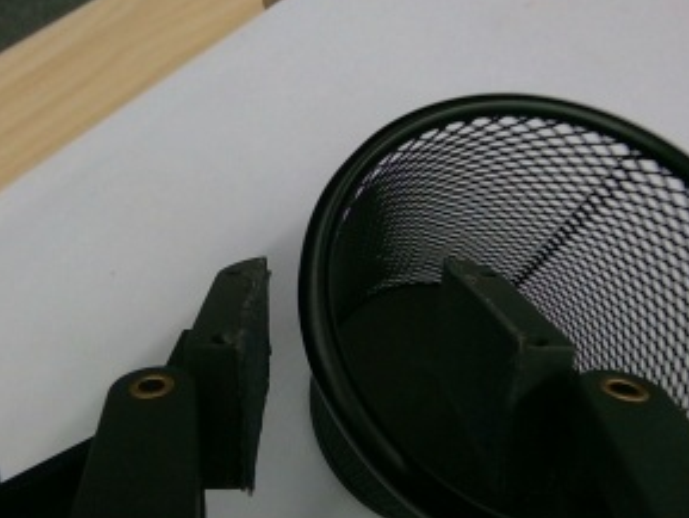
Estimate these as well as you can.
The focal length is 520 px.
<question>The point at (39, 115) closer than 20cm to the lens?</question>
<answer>no</answer>
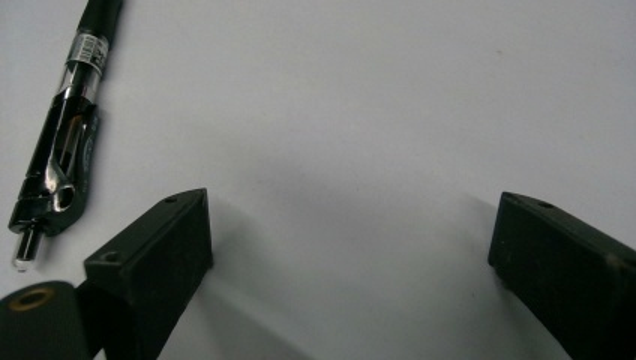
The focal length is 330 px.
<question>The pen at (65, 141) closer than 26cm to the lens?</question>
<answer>yes</answer>
